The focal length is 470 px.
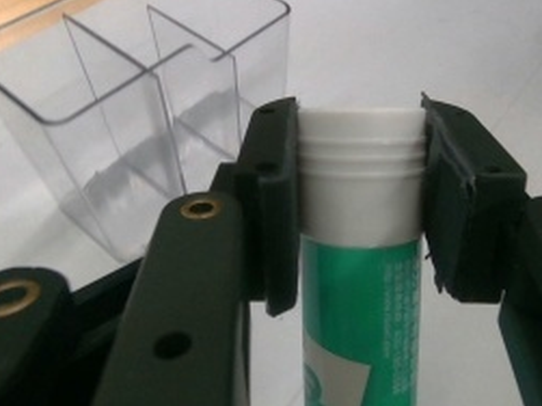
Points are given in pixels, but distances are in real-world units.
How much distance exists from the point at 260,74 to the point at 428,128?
15.7 cm

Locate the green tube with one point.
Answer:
[361, 322]

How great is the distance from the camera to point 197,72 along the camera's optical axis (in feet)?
0.661

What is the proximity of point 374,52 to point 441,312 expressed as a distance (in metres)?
0.203

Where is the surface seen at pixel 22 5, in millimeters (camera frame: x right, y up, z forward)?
(-201, 162, 400)

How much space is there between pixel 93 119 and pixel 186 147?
2.36 inches

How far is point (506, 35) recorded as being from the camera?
35.9 centimetres

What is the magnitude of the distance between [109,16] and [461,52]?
0.254m

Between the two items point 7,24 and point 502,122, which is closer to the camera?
point 7,24

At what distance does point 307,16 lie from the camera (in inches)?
14.48

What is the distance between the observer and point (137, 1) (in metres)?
0.229

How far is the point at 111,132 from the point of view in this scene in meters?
0.189

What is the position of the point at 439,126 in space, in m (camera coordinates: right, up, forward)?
(0.034, 0.016, 0.092)

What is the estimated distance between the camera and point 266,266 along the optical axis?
86 millimetres

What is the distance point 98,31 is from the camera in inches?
8.70

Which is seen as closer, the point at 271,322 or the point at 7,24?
the point at 7,24

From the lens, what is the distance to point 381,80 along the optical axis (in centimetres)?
32.5

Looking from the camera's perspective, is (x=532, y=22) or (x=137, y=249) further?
(x=532, y=22)
